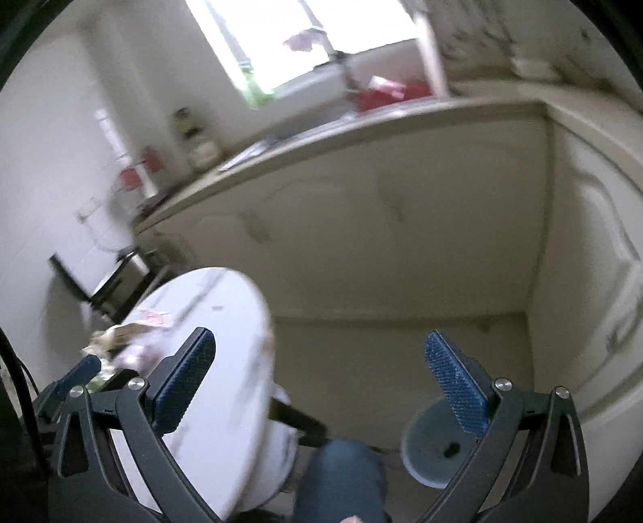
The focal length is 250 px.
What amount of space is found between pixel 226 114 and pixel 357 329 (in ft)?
4.09

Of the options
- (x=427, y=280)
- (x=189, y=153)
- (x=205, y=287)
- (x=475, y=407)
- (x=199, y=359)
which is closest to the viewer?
(x=475, y=407)

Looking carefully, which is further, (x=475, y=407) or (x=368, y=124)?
(x=368, y=124)

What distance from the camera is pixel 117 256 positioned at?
92.9cm

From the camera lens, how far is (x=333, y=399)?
0.83 metres

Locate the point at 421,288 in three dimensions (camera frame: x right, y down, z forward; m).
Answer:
(0.327, 0.089, 0.769)

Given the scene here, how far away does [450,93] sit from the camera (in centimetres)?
46.1

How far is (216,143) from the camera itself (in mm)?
1213

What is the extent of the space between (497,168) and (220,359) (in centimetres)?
64.1

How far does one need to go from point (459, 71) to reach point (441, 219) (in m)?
0.67

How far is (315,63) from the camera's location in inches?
35.17

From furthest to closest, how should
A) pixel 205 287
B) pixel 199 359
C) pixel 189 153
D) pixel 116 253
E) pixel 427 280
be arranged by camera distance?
pixel 189 153 > pixel 116 253 > pixel 427 280 > pixel 205 287 > pixel 199 359

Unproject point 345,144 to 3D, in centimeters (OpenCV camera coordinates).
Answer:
(5.5, -26.5, 52.6)

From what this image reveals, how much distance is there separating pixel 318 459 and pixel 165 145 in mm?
1533

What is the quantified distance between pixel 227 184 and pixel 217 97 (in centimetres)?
74.5

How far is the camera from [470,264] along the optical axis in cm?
63.9

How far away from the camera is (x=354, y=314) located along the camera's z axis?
38.72 inches

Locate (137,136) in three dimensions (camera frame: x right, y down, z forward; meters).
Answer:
(-1.114, -0.763, 1.078)

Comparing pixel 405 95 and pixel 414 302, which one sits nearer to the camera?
pixel 405 95

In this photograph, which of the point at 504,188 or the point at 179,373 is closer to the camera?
the point at 179,373

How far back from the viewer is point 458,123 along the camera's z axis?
40.8 centimetres

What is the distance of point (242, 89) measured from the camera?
0.99 m

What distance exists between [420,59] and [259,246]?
988 mm
